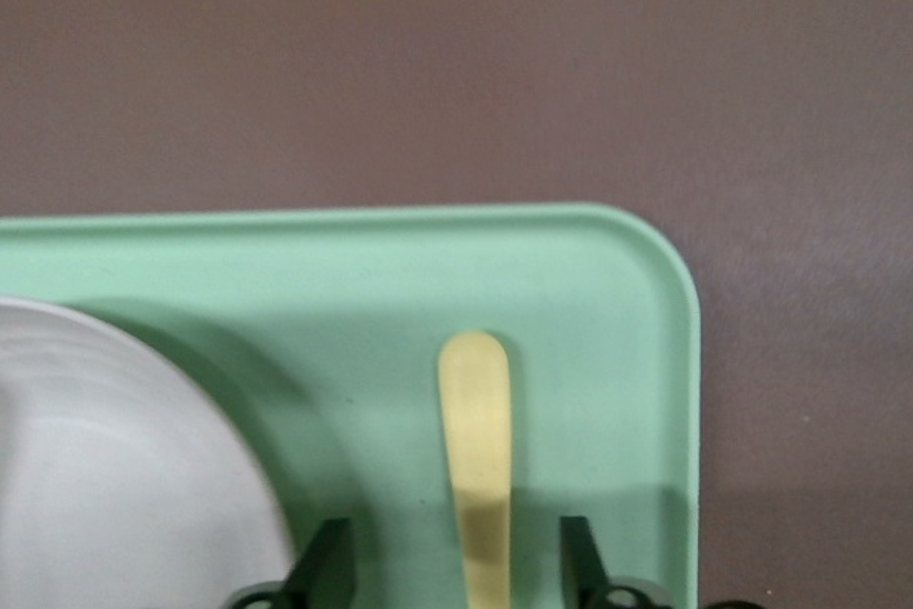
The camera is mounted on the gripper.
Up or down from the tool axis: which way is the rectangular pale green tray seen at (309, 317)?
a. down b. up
b
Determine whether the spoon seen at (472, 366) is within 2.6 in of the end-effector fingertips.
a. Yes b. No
a
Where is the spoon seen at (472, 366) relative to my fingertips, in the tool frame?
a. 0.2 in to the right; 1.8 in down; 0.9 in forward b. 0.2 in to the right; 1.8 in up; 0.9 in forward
b
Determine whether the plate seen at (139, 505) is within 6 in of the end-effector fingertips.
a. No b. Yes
b
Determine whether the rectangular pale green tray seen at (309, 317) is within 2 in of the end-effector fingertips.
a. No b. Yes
a
